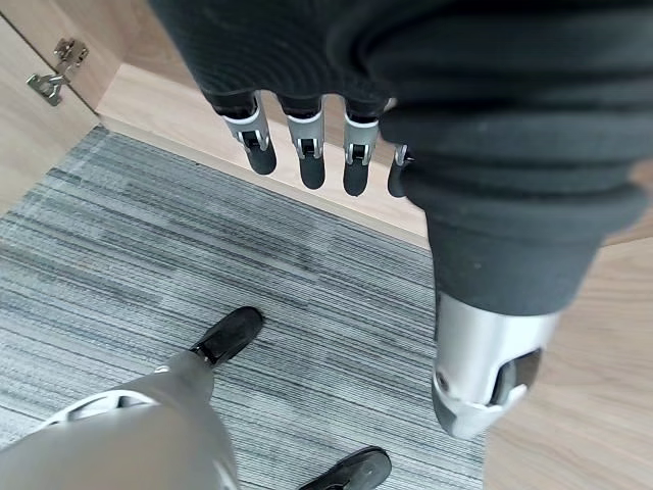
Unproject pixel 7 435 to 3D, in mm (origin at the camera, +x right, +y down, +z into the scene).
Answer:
(-530, 285, 515)

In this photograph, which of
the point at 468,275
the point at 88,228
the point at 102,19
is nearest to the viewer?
the point at 468,275

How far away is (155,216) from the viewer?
0.599m

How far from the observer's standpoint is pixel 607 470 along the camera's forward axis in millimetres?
370

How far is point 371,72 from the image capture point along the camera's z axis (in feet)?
0.211

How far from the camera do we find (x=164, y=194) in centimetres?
60.8

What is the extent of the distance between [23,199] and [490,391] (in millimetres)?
767

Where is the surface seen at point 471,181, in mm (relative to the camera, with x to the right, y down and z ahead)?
(26, -15, 59)

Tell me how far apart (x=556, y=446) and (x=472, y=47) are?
0.571 meters

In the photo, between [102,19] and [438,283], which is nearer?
[438,283]

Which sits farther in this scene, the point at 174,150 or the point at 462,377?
the point at 174,150

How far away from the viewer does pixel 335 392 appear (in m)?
0.602

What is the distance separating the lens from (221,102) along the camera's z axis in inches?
4.48

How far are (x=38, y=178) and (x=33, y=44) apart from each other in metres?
0.219

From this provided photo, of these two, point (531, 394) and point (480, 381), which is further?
point (531, 394)

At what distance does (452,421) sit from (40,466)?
17.6 cm

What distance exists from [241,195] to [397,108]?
60.3 centimetres

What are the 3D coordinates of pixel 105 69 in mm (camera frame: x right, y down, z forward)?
(-374, -317, 532)

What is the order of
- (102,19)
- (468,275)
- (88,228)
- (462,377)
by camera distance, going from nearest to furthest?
(468,275) → (462,377) → (102,19) → (88,228)

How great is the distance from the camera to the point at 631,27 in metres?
0.040

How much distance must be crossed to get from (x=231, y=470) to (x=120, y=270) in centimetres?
48.5

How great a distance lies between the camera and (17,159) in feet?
1.595

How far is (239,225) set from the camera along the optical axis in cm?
62.0
